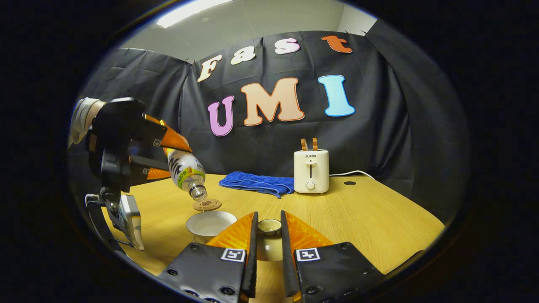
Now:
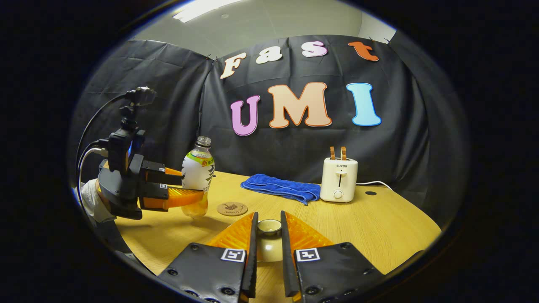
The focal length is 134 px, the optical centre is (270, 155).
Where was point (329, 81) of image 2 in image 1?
[301, 75]
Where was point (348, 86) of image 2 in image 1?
[319, 79]
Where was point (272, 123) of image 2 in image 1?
[246, 122]
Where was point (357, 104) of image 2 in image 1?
[329, 96]
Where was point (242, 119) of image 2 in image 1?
[219, 120]
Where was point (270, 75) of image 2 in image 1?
[244, 74]
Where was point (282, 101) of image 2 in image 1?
[255, 99]
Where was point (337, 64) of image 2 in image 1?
[309, 59]
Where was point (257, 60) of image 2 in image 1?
[231, 61]
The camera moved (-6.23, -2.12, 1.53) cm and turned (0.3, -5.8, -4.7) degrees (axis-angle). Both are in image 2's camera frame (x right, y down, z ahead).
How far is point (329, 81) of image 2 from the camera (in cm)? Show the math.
In image 1: (301, 75)
Lens distortion: too large to triangulate
Depth ≈ 67.8 cm
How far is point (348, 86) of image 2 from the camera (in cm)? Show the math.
In image 1: (319, 79)
Lens distortion: too large to triangulate
Depth ≈ 62.0 cm
